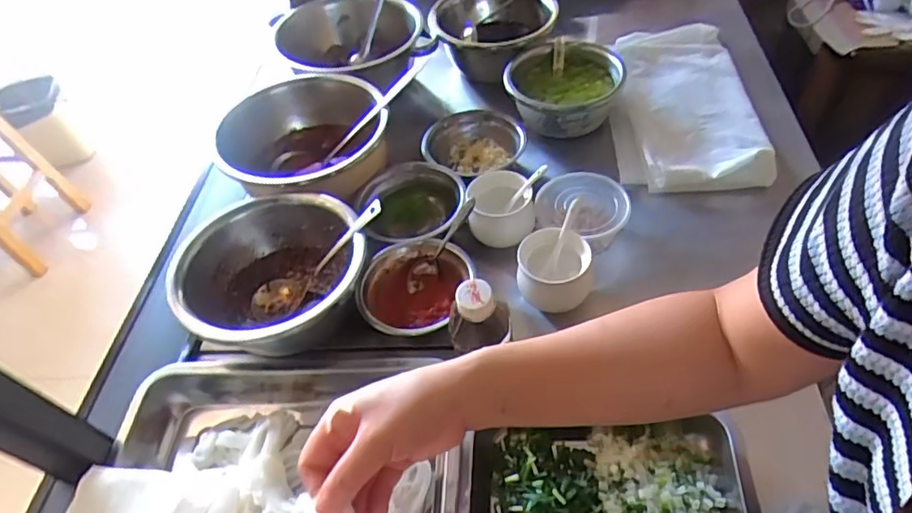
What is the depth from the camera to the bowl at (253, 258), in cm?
63.9
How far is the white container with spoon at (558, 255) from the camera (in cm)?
63.5
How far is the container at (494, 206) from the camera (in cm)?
71.5
